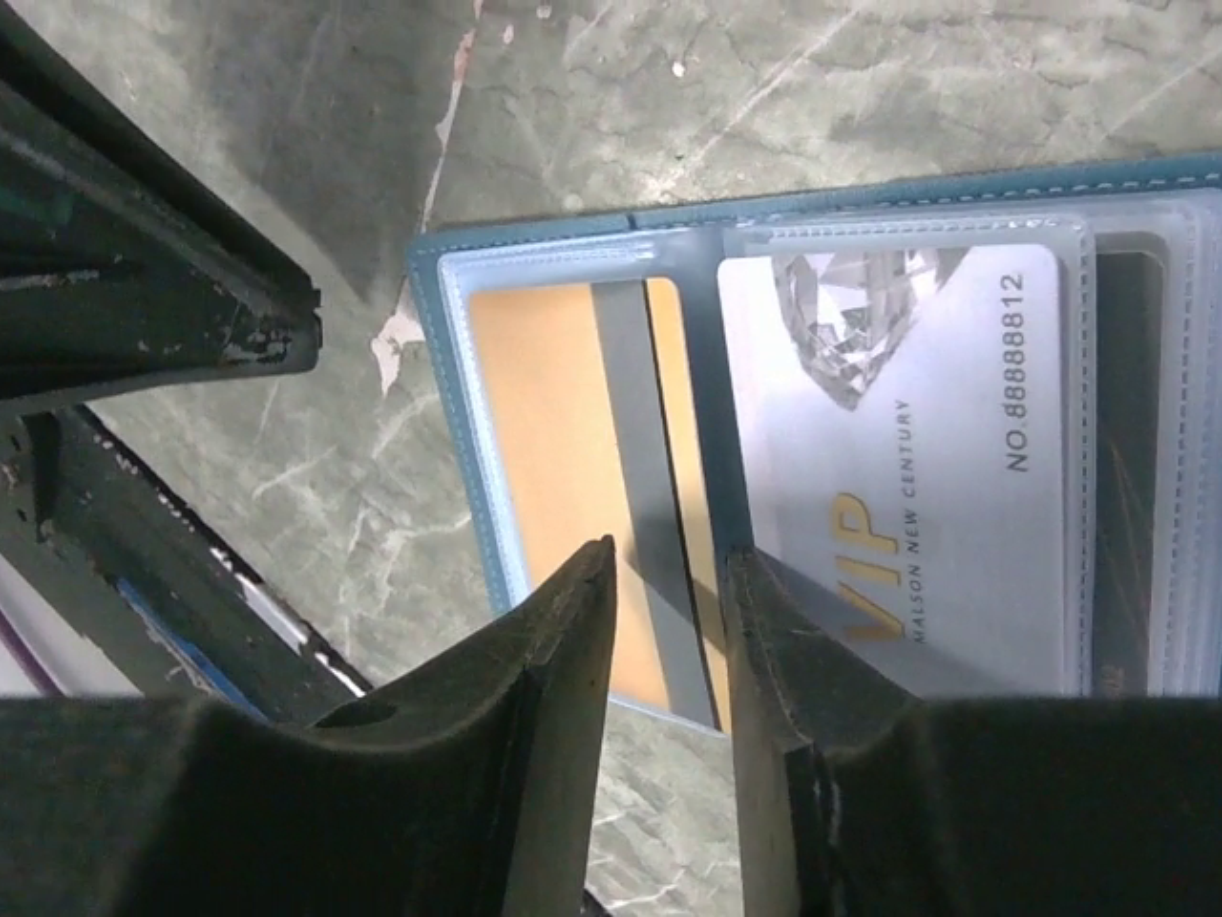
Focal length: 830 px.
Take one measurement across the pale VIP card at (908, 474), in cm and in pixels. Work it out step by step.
True span ≈ 4.8 cm
Edge pixels: (747, 483), (1062, 466)
Span in pixels = √((1062 - 747)² + (483 - 466)²) = 315 px
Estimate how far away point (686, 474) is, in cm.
14.5
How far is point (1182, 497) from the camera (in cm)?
10.9
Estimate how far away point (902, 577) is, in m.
0.13
